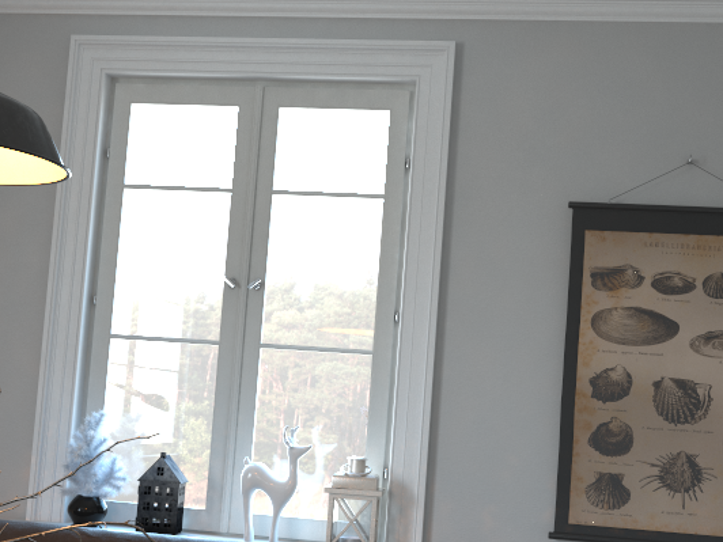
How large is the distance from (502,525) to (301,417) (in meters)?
0.80

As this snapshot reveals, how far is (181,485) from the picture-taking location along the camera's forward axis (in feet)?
13.7

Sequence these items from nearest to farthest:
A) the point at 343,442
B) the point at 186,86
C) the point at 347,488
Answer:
1. the point at 347,488
2. the point at 343,442
3. the point at 186,86

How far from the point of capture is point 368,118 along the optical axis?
4.35 meters

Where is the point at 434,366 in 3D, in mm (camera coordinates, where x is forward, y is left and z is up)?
(4131, -250, -328)

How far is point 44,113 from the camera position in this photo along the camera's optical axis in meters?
4.54

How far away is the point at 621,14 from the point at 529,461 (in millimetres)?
1564

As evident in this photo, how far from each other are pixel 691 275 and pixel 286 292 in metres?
1.41

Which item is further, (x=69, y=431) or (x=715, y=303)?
(x=69, y=431)

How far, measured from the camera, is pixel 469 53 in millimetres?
4263

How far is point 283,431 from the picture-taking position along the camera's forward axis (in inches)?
158

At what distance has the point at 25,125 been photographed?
7.15 ft

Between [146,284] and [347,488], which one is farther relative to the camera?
[146,284]

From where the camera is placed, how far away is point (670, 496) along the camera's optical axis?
12.8ft

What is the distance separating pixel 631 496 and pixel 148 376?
1759mm

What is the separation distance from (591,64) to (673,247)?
70cm

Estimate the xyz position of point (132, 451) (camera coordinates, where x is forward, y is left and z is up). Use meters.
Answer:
(4.36, 0.83, -0.65)

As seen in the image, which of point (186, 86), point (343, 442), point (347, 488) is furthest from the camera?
point (186, 86)

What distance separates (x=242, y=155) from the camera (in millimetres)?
4416

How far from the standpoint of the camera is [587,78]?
13.7 ft

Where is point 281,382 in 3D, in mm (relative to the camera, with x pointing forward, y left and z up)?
(4288, 283, -398)

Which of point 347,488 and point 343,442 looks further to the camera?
point 343,442

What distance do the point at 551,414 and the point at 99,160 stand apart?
1.89 metres
